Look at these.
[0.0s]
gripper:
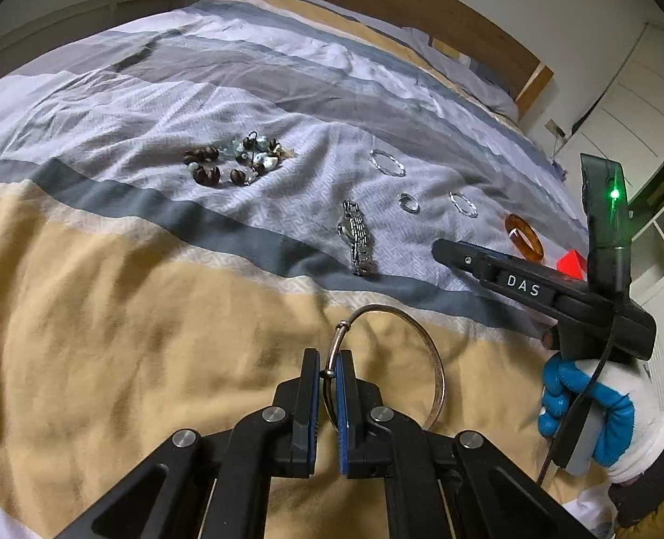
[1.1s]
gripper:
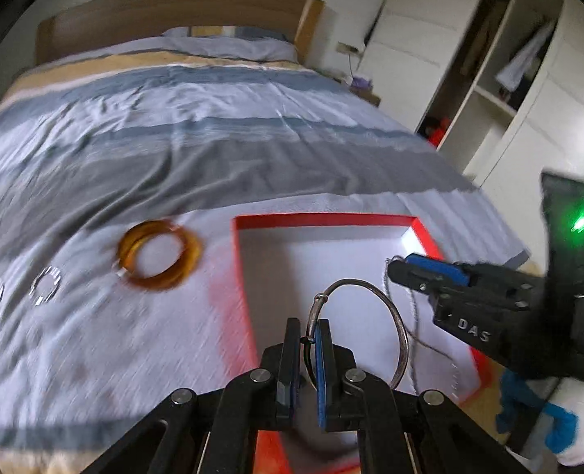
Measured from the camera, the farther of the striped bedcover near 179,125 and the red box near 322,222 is the striped bedcover.
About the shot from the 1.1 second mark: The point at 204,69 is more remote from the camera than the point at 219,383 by 24.3 inches.
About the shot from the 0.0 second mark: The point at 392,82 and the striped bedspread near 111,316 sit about 25.3 inches from each other.
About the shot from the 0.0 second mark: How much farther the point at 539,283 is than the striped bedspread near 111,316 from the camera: 0.8 inches.
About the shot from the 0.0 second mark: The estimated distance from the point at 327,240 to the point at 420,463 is 5.6 inches.
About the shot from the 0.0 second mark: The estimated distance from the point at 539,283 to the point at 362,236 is 4.6 inches.
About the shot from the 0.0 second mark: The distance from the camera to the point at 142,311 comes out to 4.4 inches.
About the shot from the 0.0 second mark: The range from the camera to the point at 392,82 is 20.5 inches.
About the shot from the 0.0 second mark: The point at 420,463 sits 2.0 inches from the camera.
